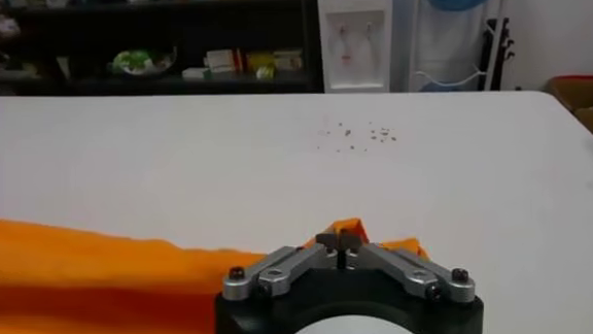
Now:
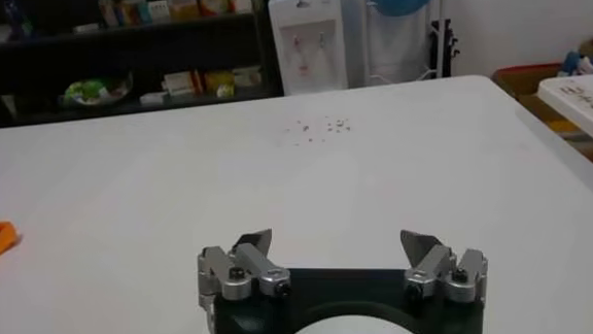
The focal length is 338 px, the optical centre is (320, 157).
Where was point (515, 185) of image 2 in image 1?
[578, 232]
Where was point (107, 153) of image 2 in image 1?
[144, 135]
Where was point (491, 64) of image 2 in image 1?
[547, 70]
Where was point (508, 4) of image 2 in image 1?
[577, 6]
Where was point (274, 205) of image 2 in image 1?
[306, 218]
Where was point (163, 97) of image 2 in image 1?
[204, 73]
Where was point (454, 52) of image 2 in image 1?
[508, 54]
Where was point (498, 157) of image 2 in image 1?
[560, 195]
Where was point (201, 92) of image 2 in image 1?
[241, 71]
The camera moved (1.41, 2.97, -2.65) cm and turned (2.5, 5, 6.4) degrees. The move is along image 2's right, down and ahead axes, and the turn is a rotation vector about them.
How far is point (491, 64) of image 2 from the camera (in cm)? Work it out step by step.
Match in image 1: (547, 70)
Lens distortion: small
Without the rotation = (547, 70) rotated by (-2.5, -5, -6.4) degrees = (495, 68)
Parallax in x = 495 - 491 = 4 px, too small to triangulate
Depth: about 186.7 cm
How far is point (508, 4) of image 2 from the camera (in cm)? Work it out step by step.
Match in image 1: (577, 6)
Lens distortion: small
Without the rotation = (577, 6) rotated by (-2.5, -5, -6.4) degrees = (513, 7)
Parallax in x = 513 - 508 = 5 px, too small to triangulate
Depth: about 170.1 cm
